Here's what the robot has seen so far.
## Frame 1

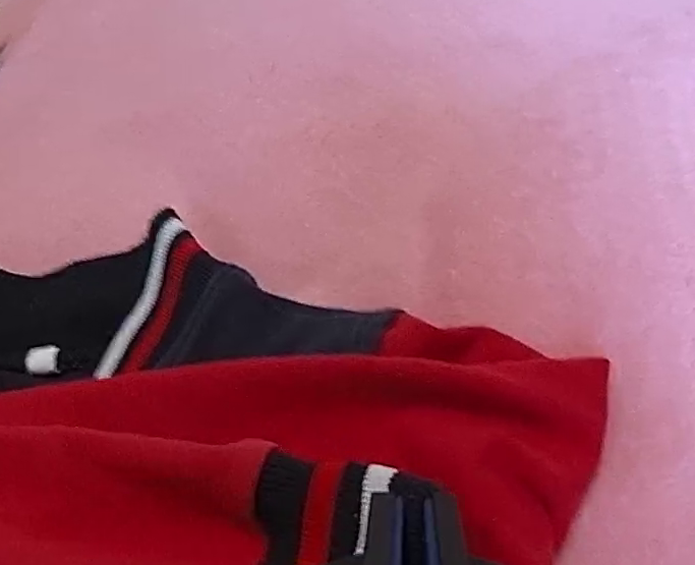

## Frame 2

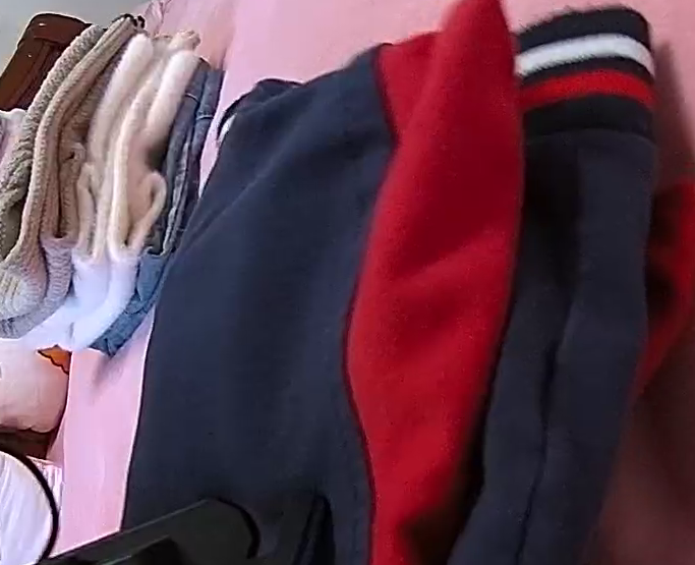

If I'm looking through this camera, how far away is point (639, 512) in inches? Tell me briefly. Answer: 4.1 inches.
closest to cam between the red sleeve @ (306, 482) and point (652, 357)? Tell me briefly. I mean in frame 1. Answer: Pretty sure it's the red sleeve @ (306, 482).
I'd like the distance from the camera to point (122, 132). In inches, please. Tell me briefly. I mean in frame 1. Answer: Close to 12.0 inches.
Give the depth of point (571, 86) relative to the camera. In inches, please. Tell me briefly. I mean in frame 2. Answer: About 4.1 inches.
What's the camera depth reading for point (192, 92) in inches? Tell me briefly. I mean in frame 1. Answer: It's 12.2 inches away.
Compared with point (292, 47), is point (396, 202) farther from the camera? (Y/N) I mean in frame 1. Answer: N
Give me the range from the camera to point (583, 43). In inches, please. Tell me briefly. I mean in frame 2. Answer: Somewhere near 4.2 inches.
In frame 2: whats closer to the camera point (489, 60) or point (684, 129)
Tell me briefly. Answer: Point (489, 60) is closer to the camera.
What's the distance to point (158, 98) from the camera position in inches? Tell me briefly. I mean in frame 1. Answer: Its depth is about 12.5 inches.
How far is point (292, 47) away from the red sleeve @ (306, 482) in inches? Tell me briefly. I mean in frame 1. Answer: Looks like 9.6 inches.
